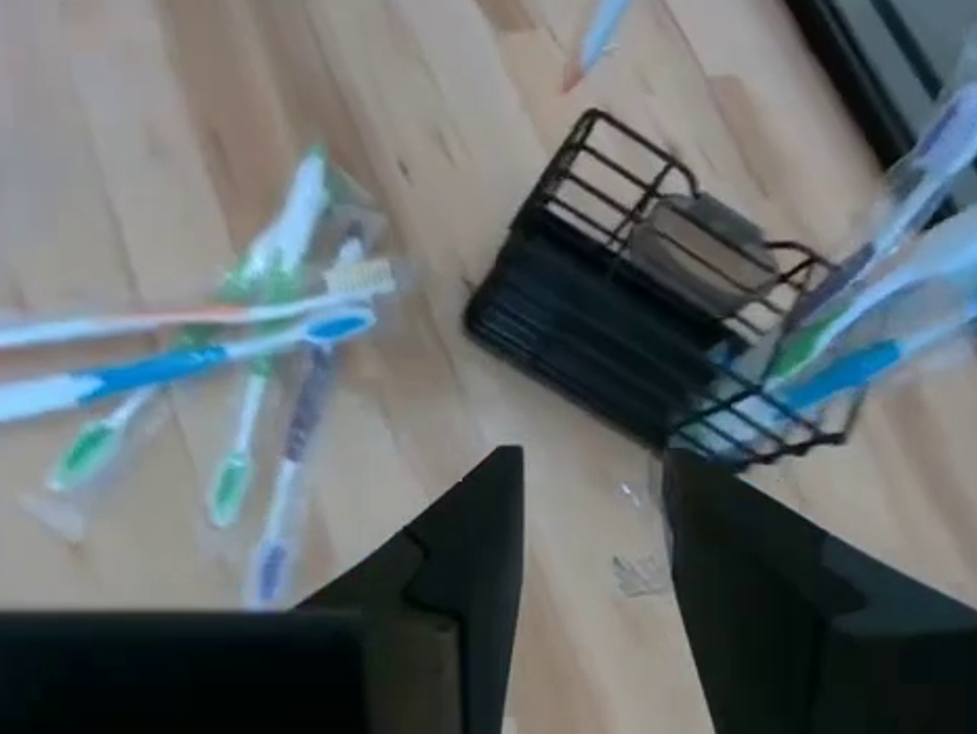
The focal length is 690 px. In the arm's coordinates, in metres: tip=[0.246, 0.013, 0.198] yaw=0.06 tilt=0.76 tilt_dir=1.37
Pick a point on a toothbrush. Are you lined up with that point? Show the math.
Toothbrush: pixel (28, 398)
Going straight down, the gripper lands at: (440, 567)
Gap right in the picture ≈ -0.172 m
Gap up in the picture ≈ 0.060 m
Picture right, in the arm's axes = (cos(yaw), sin(yaw)) = (cos(0.06), sin(0.06)) = (0.998, 0.060)
Picture up, in the arm's axes = (-sin(yaw), cos(yaw)) = (-0.060, 0.998)
Move = gap right * picture right + gap up * picture up = -0.172 * (0.998, 0.060) + 0.060 * (-0.060, 0.998) = (-0.175, 0.050) m
Goal = tip + move = (0.246, 0.013) + (-0.175, 0.050) = (0.071, 0.063) m
Length of the move = sqrt((-0.175)^2 + 0.050^2) = 0.182 m
Lined up (within 0.02 m)? 0.182 >= 0.02, so no
